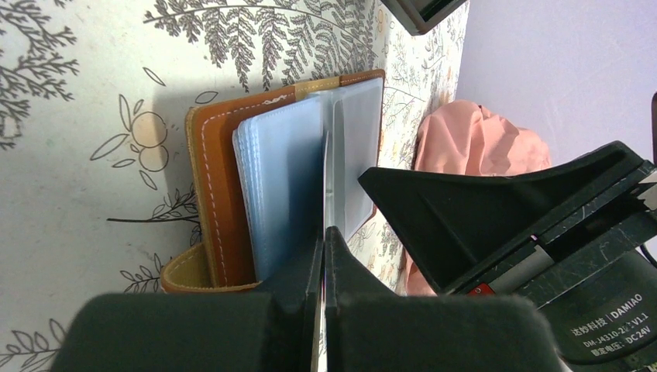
### Tell which is farther away: the point at 74,225 or the point at 228,102. Reply in plain English.
The point at 228,102 lies farther out.

### Say which is more distant from the camera: the point at 132,239 or the point at 461,71. Reply in plain English.
It would be the point at 461,71.

### What distance is the point at 512,116 from the camera at in centimetres? Reply in plain English.
About 54.9 cm from the camera.

### What's the z-distance of the point at 307,218 from the camera in centimetres? Reply in plain English.
Looks like 13.8 cm.

### What's the depth of the point at 610,346 in this frame in centimetres? Reply in plain English.
The point at 610,346 sits about 13.4 cm away.

### how far the point at 610,346 from the point at 74,225
Report lengths in centimetres. Reply in plain English.
Around 19.1 cm.

### What is the true 3D distance from the point at 307,218 to the point at 132,239 in centimetres? Reply in plain English.
About 6.6 cm.

